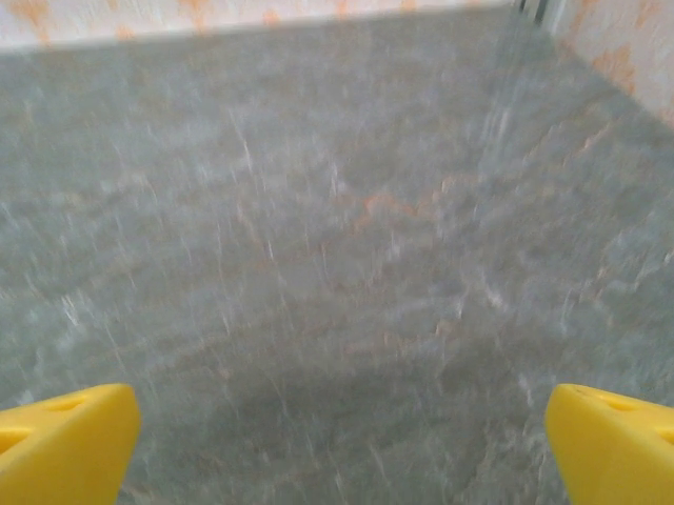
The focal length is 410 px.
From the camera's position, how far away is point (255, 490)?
0.13m

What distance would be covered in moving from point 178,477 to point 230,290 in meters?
0.08

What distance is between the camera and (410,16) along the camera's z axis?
15.47 inches

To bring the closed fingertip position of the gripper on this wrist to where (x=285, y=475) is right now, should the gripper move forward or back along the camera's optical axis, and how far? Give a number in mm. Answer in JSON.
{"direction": "forward", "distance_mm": 44}

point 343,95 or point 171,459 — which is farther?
point 343,95

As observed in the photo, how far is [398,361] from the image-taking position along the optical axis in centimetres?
16.3

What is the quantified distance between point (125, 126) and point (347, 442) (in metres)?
0.25

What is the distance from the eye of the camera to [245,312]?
179 mm

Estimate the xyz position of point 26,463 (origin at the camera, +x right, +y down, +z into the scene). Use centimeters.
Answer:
(-4.8, 3.3, 6.2)

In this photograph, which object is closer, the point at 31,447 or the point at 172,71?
the point at 31,447

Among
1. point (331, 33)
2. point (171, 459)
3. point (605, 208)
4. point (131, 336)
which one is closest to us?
point (171, 459)

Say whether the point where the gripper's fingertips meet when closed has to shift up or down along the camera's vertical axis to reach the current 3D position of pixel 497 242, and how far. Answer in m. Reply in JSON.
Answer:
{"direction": "up", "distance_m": 0.038}

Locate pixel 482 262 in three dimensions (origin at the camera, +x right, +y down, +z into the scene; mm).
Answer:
(67, 6, 195)

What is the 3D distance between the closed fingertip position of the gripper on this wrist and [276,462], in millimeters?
64

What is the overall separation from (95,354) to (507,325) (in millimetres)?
171

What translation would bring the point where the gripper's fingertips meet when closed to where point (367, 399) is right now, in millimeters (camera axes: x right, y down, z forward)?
(9, 21, 60)

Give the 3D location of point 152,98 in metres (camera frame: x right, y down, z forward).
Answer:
(-0.140, -0.111, 0.302)

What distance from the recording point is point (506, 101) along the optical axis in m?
0.29

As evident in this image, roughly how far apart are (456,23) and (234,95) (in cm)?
22.4

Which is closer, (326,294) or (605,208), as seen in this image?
(326,294)

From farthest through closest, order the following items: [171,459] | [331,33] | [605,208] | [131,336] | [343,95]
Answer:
[331,33], [343,95], [605,208], [131,336], [171,459]

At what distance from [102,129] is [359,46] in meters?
0.21

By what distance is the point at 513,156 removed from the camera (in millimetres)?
247

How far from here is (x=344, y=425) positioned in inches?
5.80

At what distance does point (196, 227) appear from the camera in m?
0.21

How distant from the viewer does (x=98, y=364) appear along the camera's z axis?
6.48 inches

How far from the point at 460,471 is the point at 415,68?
0.29m
